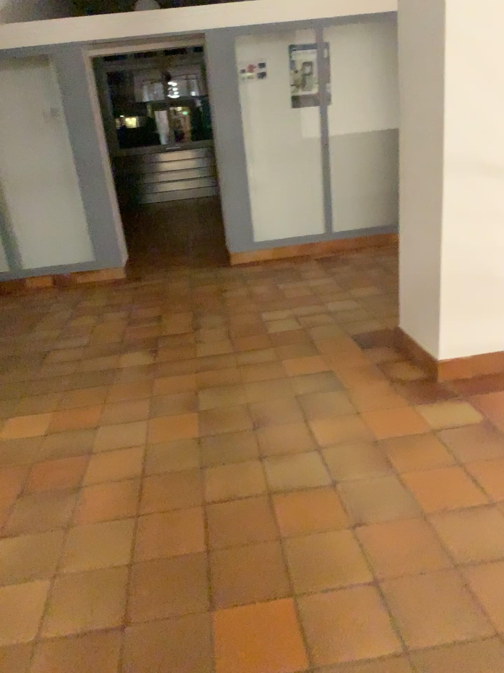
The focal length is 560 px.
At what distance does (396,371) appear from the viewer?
2996mm

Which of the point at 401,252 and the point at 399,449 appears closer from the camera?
the point at 399,449

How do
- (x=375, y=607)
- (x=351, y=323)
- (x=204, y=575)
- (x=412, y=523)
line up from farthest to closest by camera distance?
(x=351, y=323)
(x=412, y=523)
(x=204, y=575)
(x=375, y=607)

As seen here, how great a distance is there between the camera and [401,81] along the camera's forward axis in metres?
2.61

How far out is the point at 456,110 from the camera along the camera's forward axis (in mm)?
2490

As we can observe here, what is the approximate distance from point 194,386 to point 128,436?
550 mm

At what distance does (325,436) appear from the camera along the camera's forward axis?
248 cm

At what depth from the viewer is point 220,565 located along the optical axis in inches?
71.3

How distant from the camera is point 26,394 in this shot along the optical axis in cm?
322

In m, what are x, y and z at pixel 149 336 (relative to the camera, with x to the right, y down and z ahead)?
(-0.72, 0.05, 3.93)

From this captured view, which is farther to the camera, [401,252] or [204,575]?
[401,252]

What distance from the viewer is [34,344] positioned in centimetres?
401

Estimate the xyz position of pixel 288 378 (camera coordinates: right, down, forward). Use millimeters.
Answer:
(209, 272, 3064)

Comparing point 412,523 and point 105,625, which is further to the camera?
point 412,523

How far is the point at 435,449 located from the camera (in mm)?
2291

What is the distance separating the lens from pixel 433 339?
113 inches

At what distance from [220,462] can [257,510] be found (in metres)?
0.37

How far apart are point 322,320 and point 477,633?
99.6 inches

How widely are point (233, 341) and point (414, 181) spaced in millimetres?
1520

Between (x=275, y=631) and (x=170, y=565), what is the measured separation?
1.44ft

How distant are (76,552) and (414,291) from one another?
2.12m

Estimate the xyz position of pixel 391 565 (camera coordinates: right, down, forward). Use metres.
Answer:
(0.44, 0.74, 1.74)

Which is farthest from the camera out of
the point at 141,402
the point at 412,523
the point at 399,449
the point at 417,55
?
the point at 141,402
